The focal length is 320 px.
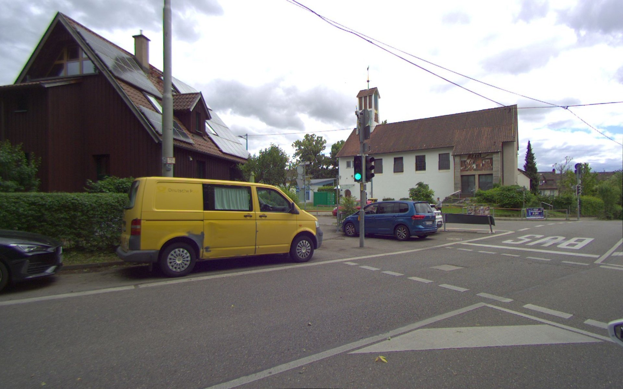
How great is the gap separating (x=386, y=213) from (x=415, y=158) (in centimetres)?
3583

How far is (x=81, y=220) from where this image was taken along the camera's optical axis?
781 centimetres

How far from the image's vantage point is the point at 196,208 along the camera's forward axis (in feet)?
21.7

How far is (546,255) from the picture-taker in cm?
871

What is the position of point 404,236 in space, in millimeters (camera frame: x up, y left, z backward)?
(-1517, -3648, -12876)

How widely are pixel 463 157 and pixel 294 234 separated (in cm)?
3943

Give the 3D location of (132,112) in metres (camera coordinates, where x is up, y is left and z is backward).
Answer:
(3.37, 7.54, -13.27)

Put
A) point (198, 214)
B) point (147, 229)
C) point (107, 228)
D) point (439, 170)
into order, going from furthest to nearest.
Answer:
point (439, 170)
point (107, 228)
point (198, 214)
point (147, 229)

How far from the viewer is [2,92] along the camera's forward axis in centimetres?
1323

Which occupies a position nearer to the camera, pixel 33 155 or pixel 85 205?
pixel 85 205

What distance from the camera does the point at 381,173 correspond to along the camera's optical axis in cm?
4948

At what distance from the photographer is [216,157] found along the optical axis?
17870mm

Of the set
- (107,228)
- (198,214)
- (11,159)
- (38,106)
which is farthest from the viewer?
(38,106)

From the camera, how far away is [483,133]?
41965 millimetres

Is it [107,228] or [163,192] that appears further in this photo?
[107,228]

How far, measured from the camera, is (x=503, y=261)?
7831 millimetres

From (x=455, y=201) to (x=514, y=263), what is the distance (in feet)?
87.8

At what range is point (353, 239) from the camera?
41.7 ft

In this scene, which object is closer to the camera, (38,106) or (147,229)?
(147,229)

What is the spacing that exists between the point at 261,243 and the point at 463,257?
529 centimetres

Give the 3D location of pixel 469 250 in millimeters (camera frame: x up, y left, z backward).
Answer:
(-1542, -4669, -9592)

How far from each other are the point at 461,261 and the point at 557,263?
7.48 ft

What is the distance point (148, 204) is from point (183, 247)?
1062 mm
